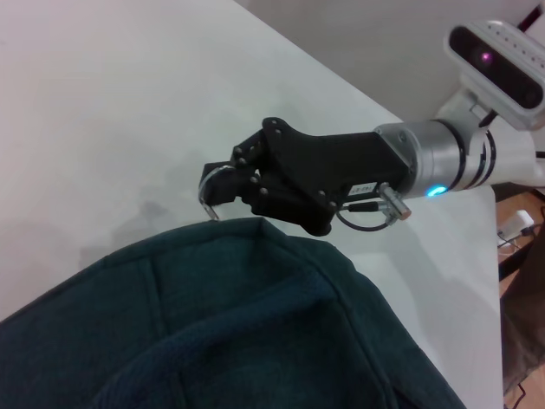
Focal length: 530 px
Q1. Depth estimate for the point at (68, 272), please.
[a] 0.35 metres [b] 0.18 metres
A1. a

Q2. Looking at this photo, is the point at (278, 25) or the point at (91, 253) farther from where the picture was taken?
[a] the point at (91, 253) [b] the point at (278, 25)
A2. b

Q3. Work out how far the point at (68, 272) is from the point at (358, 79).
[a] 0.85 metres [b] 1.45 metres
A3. b

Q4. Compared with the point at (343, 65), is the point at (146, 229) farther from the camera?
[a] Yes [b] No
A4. b

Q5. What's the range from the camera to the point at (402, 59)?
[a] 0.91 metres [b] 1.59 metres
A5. b

